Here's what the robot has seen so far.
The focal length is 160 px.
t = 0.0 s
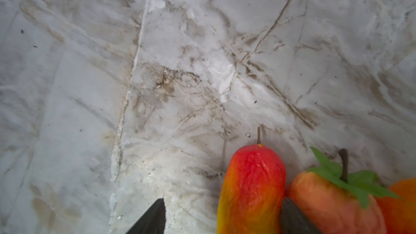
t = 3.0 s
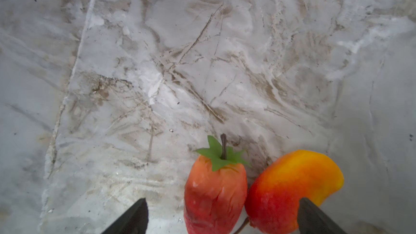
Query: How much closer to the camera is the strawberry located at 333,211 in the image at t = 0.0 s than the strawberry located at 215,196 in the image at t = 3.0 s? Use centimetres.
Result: 2.9 cm.
